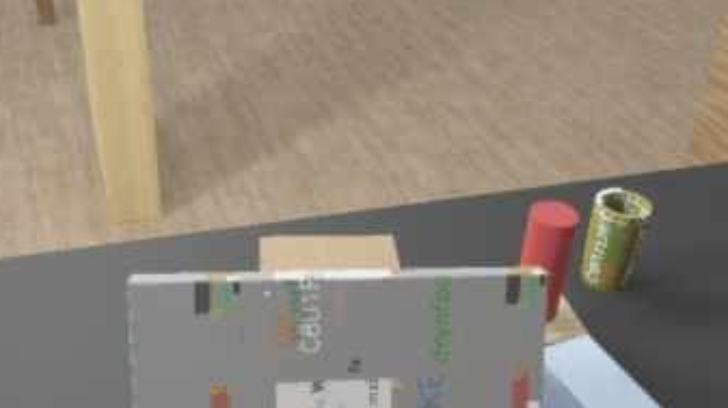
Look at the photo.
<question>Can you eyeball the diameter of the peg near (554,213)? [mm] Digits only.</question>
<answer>23</answer>
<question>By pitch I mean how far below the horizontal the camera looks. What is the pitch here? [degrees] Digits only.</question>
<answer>31</answer>
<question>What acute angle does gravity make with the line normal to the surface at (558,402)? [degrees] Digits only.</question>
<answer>90</answer>
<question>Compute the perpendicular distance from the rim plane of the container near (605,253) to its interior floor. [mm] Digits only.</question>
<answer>49</answer>
